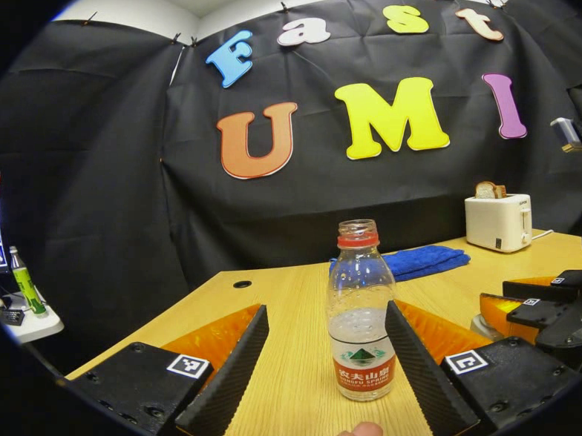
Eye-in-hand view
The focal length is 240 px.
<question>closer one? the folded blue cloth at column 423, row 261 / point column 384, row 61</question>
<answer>the folded blue cloth at column 423, row 261</answer>
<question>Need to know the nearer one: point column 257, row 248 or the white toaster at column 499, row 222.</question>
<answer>the white toaster at column 499, row 222</answer>
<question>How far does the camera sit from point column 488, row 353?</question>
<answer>5.4 cm</answer>
